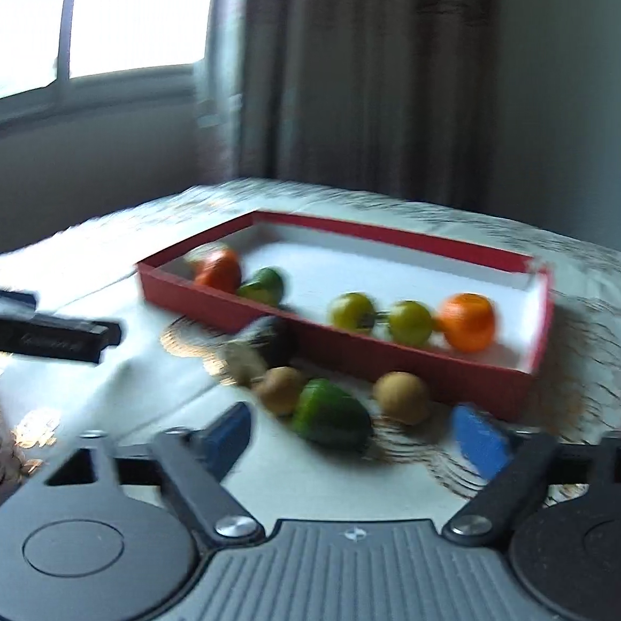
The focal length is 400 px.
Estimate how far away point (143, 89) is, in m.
0.77
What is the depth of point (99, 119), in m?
0.74
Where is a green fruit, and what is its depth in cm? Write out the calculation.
Location: (331, 412)
Edge pixels: (297, 401), (371, 436)
Apparent size = √((371 − 297)² + (436 − 401)²) = 82 px
Real size ≈ 4.0 cm
Depth = focal length × real size / apparent size = 400 × 4.0 / 82 = 19.5 cm
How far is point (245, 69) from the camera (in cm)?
71.8
